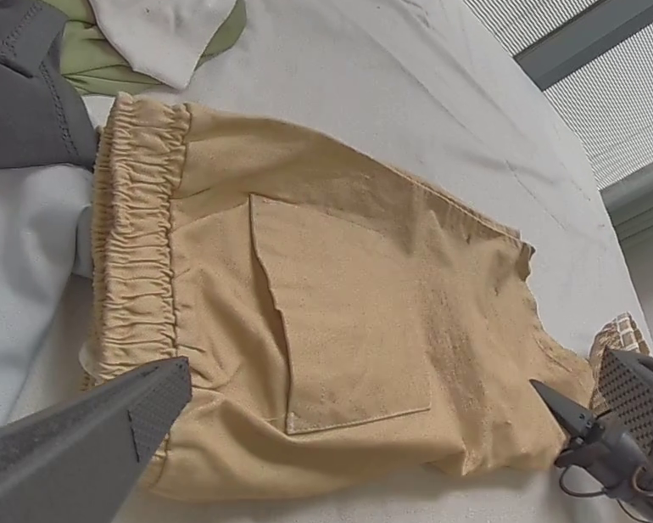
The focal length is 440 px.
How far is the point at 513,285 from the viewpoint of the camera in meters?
0.47

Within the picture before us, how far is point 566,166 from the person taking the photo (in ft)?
3.36

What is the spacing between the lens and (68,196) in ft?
0.54

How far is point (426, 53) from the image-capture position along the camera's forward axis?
570mm

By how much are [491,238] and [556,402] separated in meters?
0.18

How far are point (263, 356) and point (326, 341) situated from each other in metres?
0.03

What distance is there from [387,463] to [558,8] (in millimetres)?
1443

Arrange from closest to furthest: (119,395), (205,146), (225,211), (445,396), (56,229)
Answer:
(119,395), (56,229), (205,146), (225,211), (445,396)

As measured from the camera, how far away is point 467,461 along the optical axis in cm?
28.3

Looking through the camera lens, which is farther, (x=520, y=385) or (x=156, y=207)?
(x=520, y=385)

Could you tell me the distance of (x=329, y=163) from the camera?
0.27 meters

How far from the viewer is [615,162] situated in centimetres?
154.5

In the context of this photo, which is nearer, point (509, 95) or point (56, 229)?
point (56, 229)

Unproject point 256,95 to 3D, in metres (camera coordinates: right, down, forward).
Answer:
(-0.053, -0.118, 0.305)

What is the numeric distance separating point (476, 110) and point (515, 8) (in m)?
0.83

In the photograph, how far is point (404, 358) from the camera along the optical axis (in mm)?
259

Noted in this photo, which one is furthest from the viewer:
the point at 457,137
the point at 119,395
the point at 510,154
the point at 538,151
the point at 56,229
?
the point at 538,151

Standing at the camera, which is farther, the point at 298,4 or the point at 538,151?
the point at 538,151

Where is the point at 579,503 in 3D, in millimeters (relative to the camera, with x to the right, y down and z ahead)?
(255, 274, 413)

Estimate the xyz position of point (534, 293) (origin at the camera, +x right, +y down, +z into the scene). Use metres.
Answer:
(0.261, 0.049, 0.530)

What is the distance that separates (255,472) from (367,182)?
0.641ft

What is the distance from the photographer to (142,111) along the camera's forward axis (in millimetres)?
167

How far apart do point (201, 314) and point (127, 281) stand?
0.118 feet
